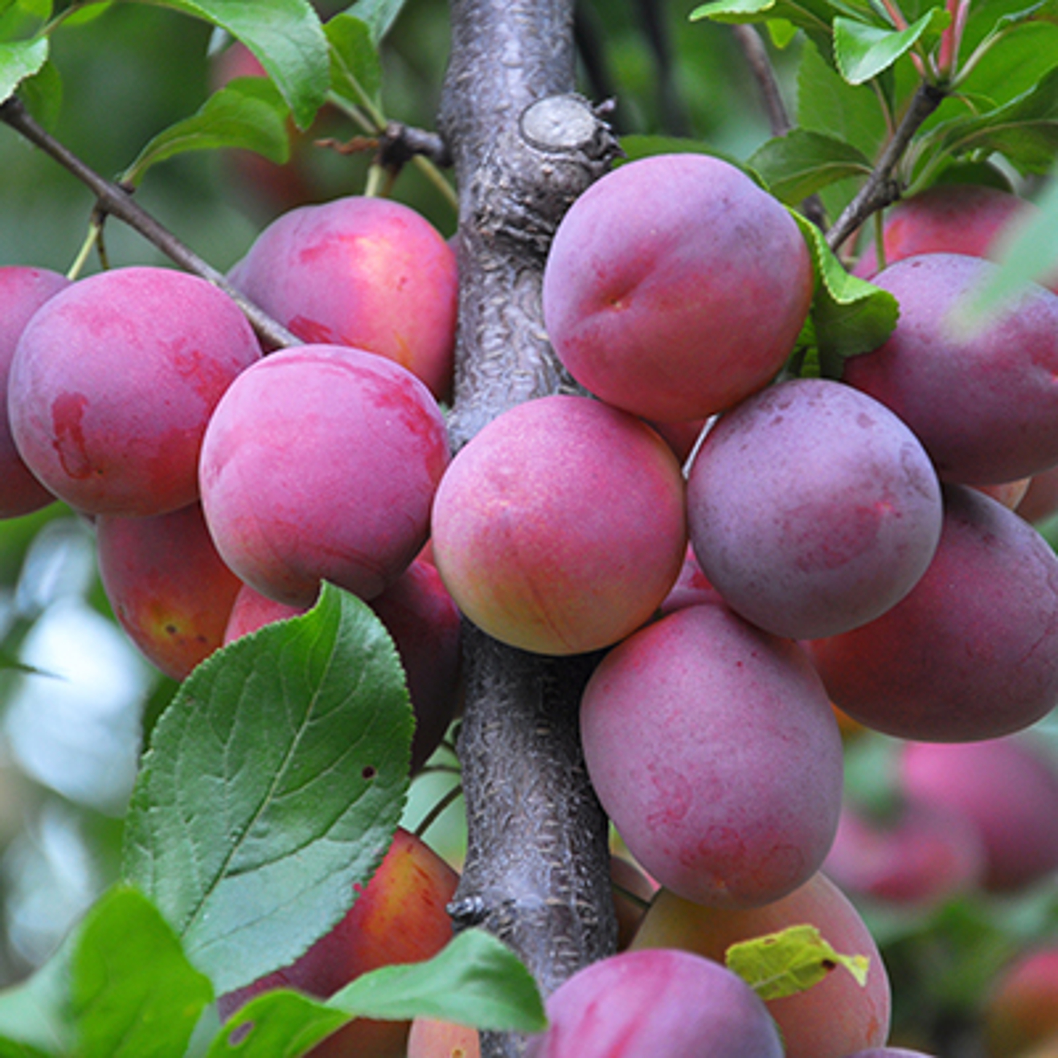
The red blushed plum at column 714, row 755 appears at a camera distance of 0.302 m.
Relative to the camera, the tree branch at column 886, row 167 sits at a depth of 0.357 m.
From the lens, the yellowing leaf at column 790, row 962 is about 0.305 m away.
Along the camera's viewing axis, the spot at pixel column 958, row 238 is 0.379 m out.
